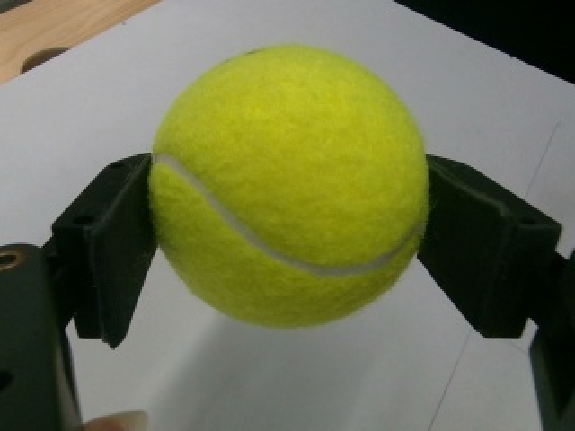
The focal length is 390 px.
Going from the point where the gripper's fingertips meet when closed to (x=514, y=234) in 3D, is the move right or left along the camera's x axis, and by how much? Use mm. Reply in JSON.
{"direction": "right", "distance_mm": 48}

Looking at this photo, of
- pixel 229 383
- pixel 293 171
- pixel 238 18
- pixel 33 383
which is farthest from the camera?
pixel 238 18

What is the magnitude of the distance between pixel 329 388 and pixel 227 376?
4.4 cm

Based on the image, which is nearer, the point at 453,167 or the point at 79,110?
the point at 453,167

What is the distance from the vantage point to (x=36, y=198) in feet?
0.63

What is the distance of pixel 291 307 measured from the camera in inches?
3.51

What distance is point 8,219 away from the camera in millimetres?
183

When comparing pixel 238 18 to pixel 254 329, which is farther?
pixel 238 18

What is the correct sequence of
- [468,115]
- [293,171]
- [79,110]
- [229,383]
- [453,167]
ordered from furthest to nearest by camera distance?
[468,115], [79,110], [229,383], [453,167], [293,171]

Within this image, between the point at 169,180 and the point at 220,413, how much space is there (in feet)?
0.36

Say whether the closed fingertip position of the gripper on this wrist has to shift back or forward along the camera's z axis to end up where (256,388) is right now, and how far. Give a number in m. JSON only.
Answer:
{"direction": "forward", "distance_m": 0.055}

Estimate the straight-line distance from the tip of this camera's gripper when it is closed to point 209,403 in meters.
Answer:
0.10

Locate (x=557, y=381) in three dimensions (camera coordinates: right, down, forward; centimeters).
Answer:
(4.7, 2.9, 7.2)

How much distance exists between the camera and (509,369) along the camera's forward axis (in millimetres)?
189

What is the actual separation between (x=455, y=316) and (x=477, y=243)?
12.4 centimetres

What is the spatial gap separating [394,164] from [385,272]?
0.080 ft

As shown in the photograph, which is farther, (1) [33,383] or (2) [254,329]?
(2) [254,329]

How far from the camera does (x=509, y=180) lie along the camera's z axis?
0.26m

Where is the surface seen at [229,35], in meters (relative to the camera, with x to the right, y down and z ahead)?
(-0.045, -0.139, 0.297)

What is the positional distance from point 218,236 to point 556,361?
68 mm

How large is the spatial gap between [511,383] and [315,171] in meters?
0.17

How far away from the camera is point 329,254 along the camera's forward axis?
0.08 meters

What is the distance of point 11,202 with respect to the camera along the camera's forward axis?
0.19 meters

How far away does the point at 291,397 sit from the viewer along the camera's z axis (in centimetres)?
16.3

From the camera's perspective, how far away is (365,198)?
0.08 m

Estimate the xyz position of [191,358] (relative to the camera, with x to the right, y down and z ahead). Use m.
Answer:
(-0.041, 0.061, 0.164)

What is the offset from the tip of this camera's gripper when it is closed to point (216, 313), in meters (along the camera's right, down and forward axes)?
(-0.029, 0.049, 0.069)
